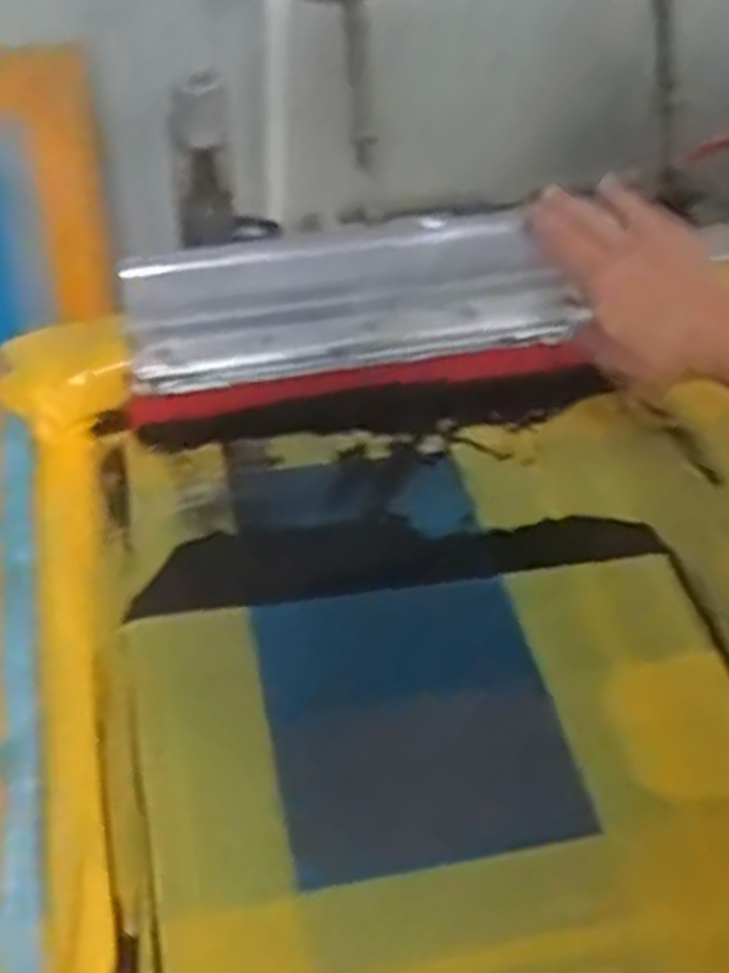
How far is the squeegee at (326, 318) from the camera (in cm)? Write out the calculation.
Endpoints: (129, 345), (565, 282)
Actual size ≈ 29.4 cm
Size in the image = √((565 - 129)² + (345 - 282)²) = 441 px
Focal length ≈ 1070 px
Distance = focal length · actual size / size in the image = 1070 · 29.4 / 441 = 71.3 cm
